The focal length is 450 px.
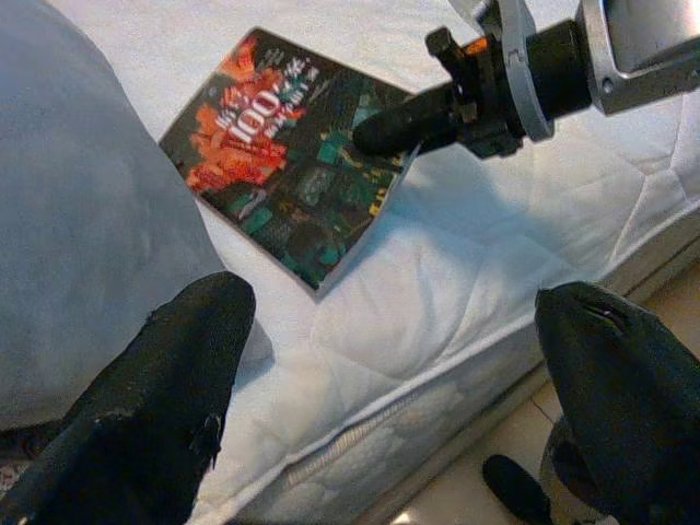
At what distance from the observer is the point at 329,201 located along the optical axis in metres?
0.332

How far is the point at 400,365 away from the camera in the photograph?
1.106ft

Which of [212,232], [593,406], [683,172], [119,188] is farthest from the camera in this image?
[683,172]

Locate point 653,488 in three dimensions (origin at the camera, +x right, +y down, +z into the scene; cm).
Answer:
(4.1, 3.1, 6.3)

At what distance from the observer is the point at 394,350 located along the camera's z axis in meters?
0.330

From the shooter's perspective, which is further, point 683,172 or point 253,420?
point 683,172

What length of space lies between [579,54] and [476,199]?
0.518 ft

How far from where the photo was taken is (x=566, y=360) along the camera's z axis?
86mm

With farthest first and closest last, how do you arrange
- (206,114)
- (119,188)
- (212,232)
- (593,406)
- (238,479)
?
1. (206,114)
2. (212,232)
3. (238,479)
4. (119,188)
5. (593,406)

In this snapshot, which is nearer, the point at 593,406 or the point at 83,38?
the point at 593,406

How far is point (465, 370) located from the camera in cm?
37.9

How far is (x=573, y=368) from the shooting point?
3.27 inches

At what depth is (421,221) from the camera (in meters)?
0.351

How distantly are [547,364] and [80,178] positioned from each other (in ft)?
0.711

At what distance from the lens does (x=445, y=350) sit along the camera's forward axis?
0.359 meters

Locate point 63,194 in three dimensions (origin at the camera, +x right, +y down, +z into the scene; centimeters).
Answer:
(-13.2, -3.1, 20.1)

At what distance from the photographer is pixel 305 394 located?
0.299 m

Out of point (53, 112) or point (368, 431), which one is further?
point (368, 431)

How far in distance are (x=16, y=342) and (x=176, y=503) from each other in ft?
0.482

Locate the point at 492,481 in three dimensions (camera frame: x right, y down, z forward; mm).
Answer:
(233, 375, 774)

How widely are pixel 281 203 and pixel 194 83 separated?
0.643 ft

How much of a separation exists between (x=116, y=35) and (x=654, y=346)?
1.961ft

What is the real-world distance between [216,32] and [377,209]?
333 millimetres
